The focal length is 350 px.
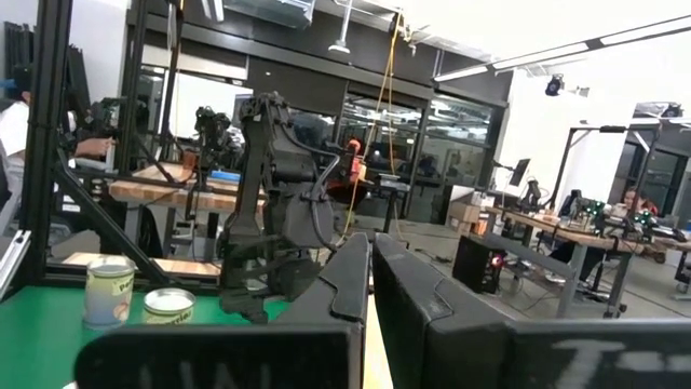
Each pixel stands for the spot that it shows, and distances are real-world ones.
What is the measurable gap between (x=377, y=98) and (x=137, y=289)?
4.573 m

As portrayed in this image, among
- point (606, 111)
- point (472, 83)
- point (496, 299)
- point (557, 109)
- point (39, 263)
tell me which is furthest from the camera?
point (472, 83)

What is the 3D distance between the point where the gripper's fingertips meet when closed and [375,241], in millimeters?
12

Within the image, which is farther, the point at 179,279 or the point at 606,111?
the point at 606,111

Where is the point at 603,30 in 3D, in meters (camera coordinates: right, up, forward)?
(2.220, 1.392, 2.980)

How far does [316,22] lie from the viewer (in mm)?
4572

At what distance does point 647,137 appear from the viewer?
3531 millimetres

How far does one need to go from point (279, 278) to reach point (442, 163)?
5.026 meters

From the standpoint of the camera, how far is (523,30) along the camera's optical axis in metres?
3.728

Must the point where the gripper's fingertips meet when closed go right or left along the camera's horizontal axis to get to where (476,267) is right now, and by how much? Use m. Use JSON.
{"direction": "right", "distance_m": 1.298}

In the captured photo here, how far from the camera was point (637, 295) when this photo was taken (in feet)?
12.292

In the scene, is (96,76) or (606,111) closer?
(96,76)

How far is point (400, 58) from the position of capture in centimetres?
489.6

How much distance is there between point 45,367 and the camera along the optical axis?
0.459m

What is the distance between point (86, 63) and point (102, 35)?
31.7 cm

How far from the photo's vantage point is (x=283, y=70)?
4570mm

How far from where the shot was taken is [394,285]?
7.8 centimetres

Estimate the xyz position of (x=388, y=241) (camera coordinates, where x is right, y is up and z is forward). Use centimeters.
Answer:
(1.2, -1.3, 9.8)

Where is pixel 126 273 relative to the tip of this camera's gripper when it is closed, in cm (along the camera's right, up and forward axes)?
(-35.8, -11.0, 45.4)

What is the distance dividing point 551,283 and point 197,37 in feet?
15.457

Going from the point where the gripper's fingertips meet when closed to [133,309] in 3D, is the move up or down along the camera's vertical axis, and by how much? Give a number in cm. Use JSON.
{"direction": "down", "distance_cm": 18.6}

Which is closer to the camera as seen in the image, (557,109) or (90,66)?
(90,66)

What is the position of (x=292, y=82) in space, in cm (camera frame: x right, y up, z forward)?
(-66.7, 145.6, 461.9)

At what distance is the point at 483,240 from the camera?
354.5 cm

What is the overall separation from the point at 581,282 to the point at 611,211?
2.349 feet

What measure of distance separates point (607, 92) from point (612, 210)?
167.5cm

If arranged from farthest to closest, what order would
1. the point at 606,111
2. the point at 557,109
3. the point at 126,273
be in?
1. the point at 557,109
2. the point at 606,111
3. the point at 126,273
